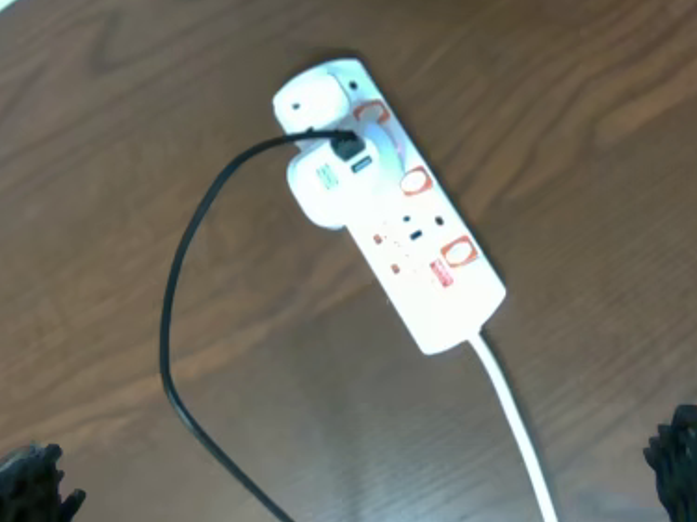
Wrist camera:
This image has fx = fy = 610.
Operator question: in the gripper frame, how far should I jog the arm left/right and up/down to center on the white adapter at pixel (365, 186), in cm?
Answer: Move the gripper 1.5 cm right and 4.1 cm down.
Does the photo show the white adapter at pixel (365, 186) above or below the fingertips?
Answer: In the photo, the white adapter at pixel (365, 186) is above the fingertips.
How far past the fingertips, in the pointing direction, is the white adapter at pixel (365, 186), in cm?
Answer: Roughly 28.1 cm.
